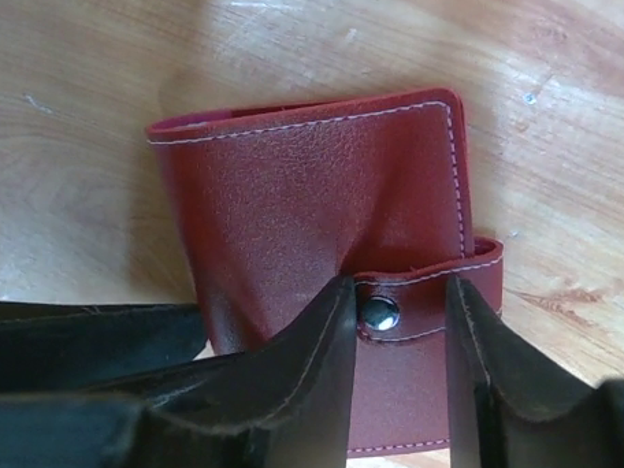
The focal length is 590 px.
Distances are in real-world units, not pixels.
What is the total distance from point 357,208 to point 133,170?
0.063 metres

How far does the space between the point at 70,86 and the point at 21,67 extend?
0.042 ft

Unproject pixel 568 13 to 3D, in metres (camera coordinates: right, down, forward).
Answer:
(0.059, -0.051, 0.127)

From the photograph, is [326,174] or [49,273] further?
[49,273]

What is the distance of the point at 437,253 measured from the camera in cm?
14.8

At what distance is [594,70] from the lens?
0.131m

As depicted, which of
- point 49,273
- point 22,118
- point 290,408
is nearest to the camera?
point 290,408

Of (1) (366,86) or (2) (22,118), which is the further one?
(2) (22,118)

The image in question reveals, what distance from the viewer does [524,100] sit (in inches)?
5.41

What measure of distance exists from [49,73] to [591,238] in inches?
5.80

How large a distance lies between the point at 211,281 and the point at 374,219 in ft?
0.155

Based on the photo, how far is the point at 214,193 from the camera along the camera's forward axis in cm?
15.1

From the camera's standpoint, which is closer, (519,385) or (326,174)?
(519,385)

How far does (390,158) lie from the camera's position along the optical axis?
5.54 inches

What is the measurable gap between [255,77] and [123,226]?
0.059 meters

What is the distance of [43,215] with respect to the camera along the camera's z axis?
177mm

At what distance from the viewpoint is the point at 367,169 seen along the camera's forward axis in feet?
0.467

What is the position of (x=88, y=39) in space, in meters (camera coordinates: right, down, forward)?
(-0.054, -0.048, 0.152)

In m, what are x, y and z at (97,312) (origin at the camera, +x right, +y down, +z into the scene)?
(-0.051, 0.019, 0.153)

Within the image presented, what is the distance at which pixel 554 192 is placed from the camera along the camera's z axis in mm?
146

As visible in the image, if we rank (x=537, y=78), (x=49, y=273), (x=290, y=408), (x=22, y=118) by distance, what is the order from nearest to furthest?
(x=290, y=408) → (x=537, y=78) → (x=22, y=118) → (x=49, y=273)

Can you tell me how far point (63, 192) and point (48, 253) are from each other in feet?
0.071

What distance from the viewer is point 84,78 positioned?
0.515 ft
